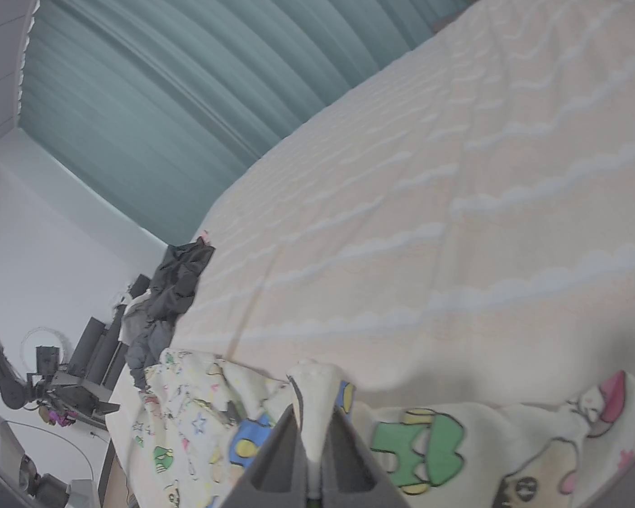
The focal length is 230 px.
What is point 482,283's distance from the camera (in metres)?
0.132

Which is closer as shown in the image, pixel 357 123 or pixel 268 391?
pixel 268 391

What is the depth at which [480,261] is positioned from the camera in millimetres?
142

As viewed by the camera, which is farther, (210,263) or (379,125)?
(210,263)

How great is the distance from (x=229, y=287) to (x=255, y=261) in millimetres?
76

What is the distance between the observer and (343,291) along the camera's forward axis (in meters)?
0.217

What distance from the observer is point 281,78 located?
1207 millimetres

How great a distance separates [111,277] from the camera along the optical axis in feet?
6.187

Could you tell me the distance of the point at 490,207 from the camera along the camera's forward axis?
157mm

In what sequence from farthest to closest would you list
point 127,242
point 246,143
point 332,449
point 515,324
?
point 127,242 → point 246,143 → point 515,324 → point 332,449

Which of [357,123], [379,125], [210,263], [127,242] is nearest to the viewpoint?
[379,125]

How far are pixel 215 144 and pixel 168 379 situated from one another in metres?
1.631

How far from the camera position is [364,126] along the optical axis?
0.478m

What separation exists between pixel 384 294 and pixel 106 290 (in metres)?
2.758

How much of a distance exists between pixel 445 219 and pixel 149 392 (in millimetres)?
493

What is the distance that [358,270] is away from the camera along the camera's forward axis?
0.221m

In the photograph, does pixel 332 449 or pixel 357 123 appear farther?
pixel 357 123

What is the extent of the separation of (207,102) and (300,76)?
0.622m

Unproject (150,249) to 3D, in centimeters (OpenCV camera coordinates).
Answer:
(-180.0, -8.0, 220.4)

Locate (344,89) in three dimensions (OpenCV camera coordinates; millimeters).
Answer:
(165, -961, 1228)

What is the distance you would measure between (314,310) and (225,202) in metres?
1.120

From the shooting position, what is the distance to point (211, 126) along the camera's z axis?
1.424 m

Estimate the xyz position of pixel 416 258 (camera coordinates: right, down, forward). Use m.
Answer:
(0.081, 0.003, 0.184)
